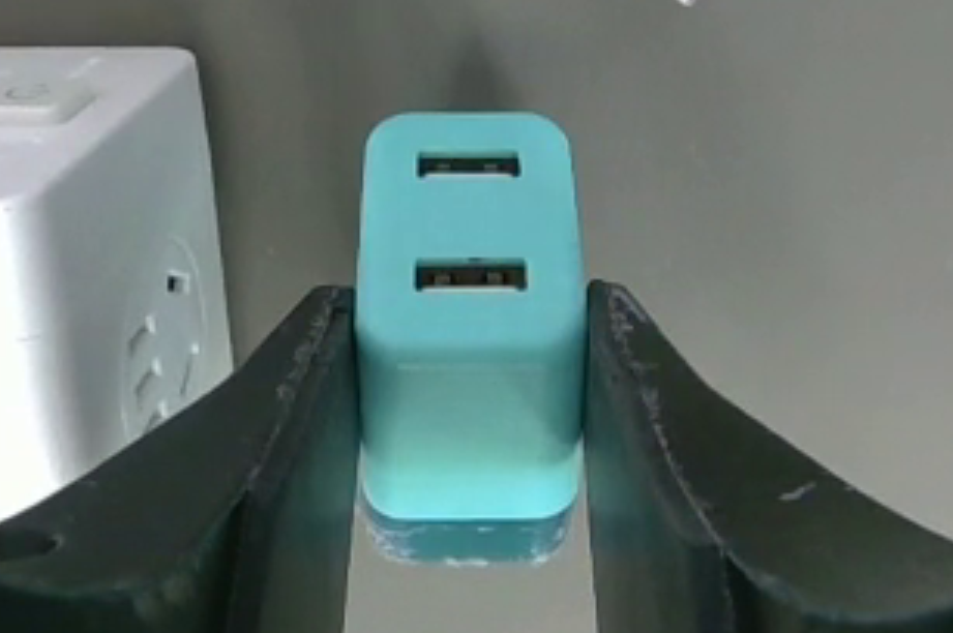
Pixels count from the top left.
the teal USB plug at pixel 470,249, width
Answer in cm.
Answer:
2.4 centimetres
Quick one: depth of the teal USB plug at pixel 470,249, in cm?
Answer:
13.2 centimetres
